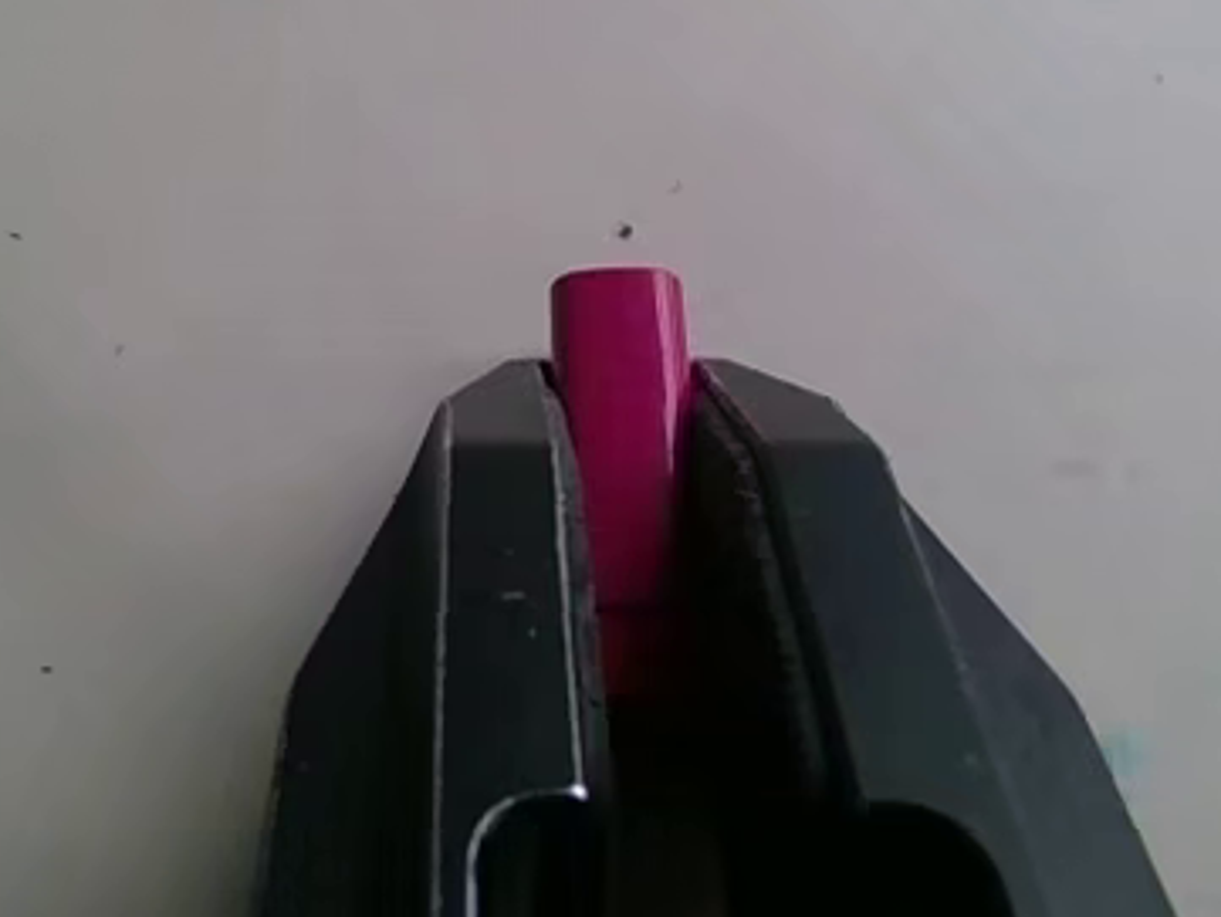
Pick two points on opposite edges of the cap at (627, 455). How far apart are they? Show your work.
Physical span ~ 2.9 cm
Opposite edges: (616, 272), (642, 691)
Span in pixels = sqrt((642 - 616)**2 + (691 - 272)**2) = 420 px
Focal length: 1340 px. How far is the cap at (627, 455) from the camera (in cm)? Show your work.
Depth = focal length * physical span / span in pixels = 1340 * 2.9 / 420 = 9.3 cm
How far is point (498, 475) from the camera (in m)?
0.07
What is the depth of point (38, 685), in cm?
10.2
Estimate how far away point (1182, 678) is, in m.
0.10
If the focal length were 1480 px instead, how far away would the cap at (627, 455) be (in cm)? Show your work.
Depth = focal length * physical span / span in pixels = 1480 * 2.9 / 420 = 10.2 cm
